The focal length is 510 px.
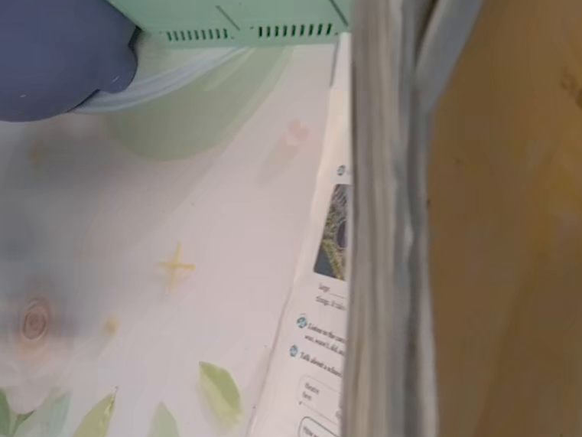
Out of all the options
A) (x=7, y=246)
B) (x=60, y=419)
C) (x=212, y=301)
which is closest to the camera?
(x=212, y=301)

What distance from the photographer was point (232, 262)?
13.09 inches

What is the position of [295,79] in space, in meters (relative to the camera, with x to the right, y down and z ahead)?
(0.005, -0.083, 0.345)

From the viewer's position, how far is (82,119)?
440mm

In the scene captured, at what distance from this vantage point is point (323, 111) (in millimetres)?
327

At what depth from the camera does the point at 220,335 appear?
1.058 feet

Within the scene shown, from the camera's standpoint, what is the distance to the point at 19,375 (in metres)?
0.404

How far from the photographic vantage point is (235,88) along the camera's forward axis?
36.8 cm

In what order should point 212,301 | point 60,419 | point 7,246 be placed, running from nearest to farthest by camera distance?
point 212,301
point 60,419
point 7,246

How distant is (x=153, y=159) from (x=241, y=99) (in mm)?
79

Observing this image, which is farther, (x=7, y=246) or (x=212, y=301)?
(x=7, y=246)

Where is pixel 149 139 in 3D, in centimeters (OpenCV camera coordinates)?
(-10.1, -5.2, 39.8)

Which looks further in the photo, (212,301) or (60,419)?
(60,419)

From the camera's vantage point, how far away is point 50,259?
419 millimetres

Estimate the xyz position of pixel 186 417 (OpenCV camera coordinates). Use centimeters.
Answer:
(-6.3, 11.6, 32.0)

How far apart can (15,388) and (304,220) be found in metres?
0.262

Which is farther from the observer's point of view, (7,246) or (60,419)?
(7,246)

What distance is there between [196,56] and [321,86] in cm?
11.2

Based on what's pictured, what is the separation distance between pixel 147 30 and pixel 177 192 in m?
0.115

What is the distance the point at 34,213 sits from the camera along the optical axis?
1.446ft

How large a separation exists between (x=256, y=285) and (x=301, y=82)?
12.5cm

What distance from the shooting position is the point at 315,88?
0.335m
